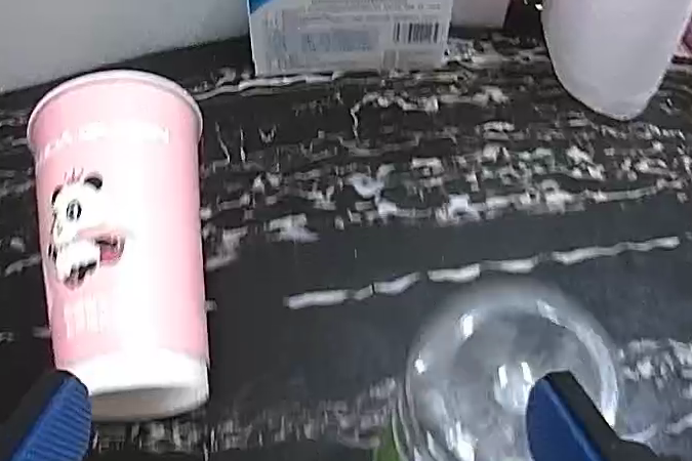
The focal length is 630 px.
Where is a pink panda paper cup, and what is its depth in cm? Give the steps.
Pixel: (114, 137)
Endpoints: (42, 247), (200, 243)
Apparent span = sqrt((200 - 42)**2 + (247 - 243)**2) = 158 px
Physical span ~ 6.8 cm
Distance = focal length * physical span / apparent span = 630 * 6.8 / 158 = 27.1 cm
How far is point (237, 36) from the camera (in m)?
0.42
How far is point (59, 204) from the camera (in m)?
0.25
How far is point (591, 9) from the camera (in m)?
0.34
